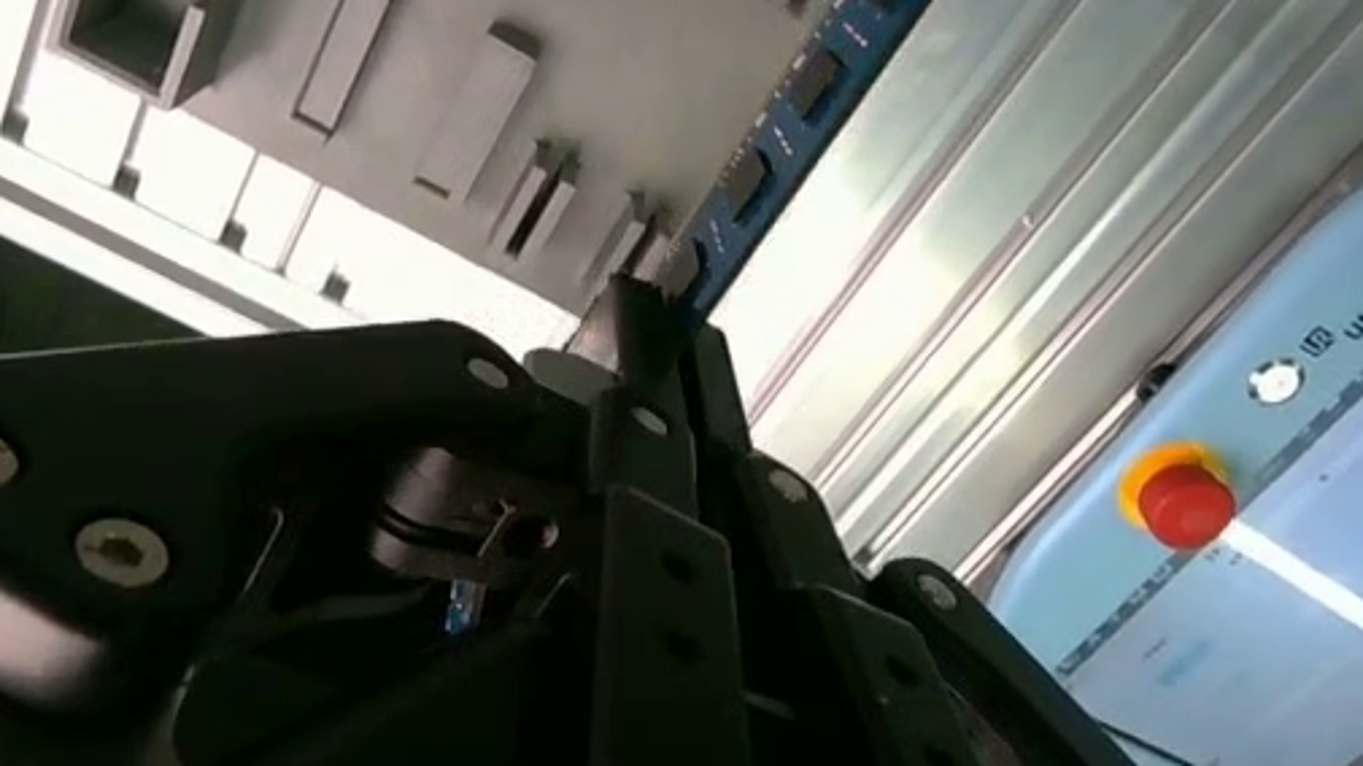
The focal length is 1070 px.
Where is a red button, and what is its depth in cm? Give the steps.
Location: (1188, 505)
Edges: (1154, 475), (1215, 536)
Apparent size = √((1215 - 1154)² + (536 - 475)²) = 86 px
True size ≈ 2.9 cm
Depth = focal length · true size / apparent size = 1070 · 2.9 / 86 = 36.1 cm
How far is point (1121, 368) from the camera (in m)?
0.390
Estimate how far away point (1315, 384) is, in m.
0.356
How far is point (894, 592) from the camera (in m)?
0.124
